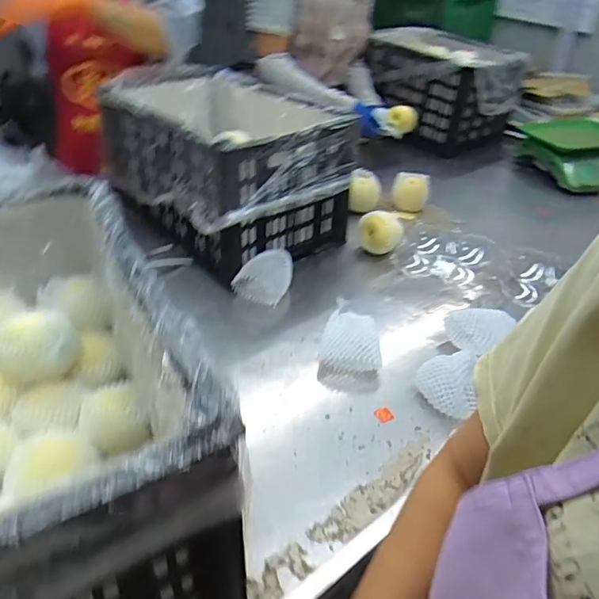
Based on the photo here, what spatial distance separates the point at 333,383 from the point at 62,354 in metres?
0.392

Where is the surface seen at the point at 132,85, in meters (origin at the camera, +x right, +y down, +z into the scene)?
(-0.383, -0.490, 1.131)

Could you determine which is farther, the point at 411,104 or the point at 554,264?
the point at 411,104

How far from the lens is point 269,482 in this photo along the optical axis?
0.630m

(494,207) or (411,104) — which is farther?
(411,104)

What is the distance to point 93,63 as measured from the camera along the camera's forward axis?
118.7 centimetres

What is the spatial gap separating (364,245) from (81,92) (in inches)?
31.66

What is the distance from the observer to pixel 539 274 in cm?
100.1

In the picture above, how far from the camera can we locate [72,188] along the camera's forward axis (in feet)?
2.119

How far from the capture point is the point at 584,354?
0.244 metres

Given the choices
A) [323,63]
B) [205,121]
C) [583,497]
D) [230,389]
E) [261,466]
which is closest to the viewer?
[583,497]

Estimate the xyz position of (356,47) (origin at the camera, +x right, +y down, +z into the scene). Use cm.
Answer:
(18.5, -82.6, 161.3)

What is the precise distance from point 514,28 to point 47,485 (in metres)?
1.915

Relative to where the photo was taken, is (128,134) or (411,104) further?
(411,104)

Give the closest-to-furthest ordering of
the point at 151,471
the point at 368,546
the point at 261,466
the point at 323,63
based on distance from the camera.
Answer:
the point at 151,471 → the point at 368,546 → the point at 261,466 → the point at 323,63

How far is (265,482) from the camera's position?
0.628 m

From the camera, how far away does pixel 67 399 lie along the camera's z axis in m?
0.614

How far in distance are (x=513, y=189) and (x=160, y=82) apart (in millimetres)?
1028

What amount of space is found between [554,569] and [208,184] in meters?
0.799

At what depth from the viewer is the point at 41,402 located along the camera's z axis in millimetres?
608

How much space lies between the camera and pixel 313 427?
0.704 m

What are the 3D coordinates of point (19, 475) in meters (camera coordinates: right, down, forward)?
(-0.284, 0.179, 0.500)

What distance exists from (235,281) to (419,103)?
1050 mm
